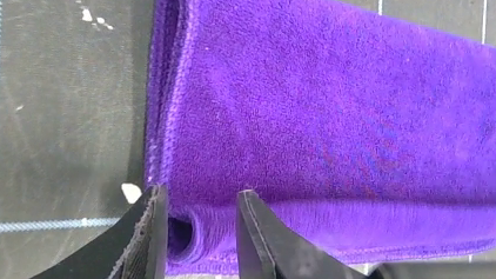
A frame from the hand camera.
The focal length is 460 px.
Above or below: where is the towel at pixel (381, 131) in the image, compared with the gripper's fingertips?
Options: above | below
above
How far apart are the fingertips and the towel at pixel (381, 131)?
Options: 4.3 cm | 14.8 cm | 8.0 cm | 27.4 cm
14.8 cm
